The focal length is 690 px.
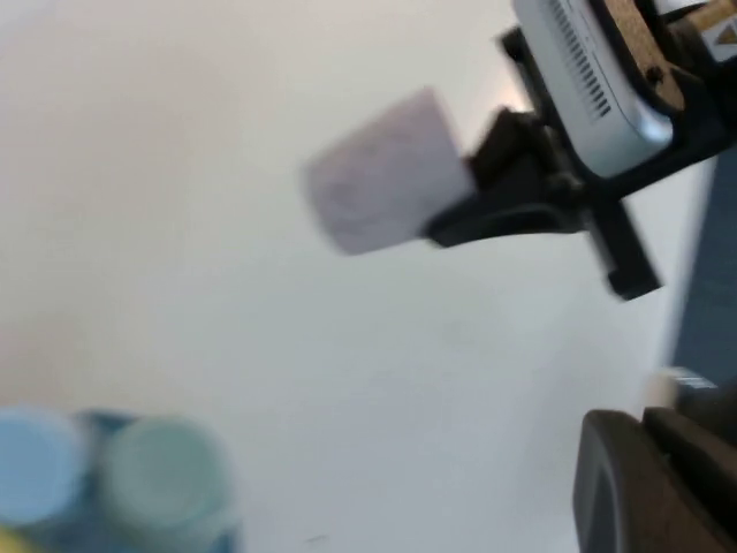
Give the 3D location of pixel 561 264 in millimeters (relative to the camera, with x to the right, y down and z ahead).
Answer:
(179, -14, 647)

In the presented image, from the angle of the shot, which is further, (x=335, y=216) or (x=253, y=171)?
(x=253, y=171)

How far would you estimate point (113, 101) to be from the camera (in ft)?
1.903

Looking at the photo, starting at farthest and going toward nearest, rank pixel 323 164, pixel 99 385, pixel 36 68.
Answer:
pixel 36 68 > pixel 99 385 > pixel 323 164

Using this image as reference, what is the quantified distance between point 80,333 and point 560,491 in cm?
38.1

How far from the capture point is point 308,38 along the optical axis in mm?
677

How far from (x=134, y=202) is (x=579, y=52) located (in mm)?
393

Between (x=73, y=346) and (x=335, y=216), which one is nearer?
(x=335, y=216)

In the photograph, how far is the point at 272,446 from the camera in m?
0.499

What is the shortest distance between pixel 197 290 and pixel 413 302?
0.585ft

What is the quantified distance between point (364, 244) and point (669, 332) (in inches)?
16.20

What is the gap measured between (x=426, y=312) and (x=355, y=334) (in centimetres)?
6.8

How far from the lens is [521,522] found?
0.527 meters

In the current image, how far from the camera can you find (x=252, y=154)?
1.968 feet

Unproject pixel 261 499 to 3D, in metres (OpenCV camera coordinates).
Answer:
(-0.075, 0.153, 0.482)

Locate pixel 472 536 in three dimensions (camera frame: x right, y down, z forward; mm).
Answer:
(76, 190, 511)

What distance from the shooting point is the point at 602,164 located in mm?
261

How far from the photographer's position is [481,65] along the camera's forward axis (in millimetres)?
733

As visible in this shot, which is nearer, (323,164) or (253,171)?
(323,164)

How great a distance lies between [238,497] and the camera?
479 millimetres

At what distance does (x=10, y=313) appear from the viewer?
1.596 ft

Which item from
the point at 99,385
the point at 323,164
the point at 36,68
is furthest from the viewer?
the point at 36,68

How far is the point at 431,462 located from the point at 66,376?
0.271 metres
